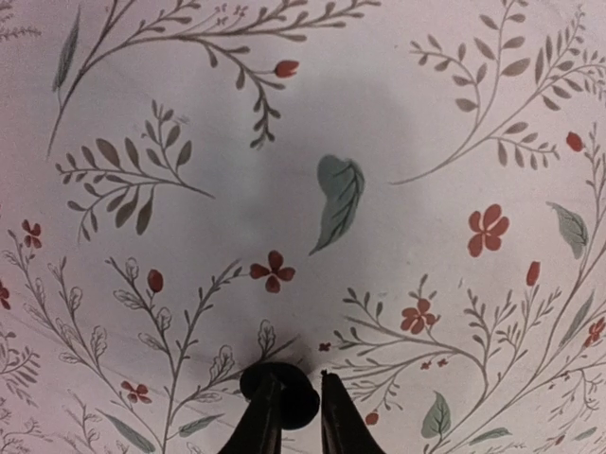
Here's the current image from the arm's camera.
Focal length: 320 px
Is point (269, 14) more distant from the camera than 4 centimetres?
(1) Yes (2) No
(1)
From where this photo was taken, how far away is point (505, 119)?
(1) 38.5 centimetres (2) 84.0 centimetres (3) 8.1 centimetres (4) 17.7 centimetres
(3)
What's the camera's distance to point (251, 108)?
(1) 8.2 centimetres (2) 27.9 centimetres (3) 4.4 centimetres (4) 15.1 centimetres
(1)
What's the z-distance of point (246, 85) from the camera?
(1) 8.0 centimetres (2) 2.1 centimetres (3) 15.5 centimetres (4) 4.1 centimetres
(1)
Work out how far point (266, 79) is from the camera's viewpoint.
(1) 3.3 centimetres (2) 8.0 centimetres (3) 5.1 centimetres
(2)
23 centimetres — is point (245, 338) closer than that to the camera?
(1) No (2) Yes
(2)
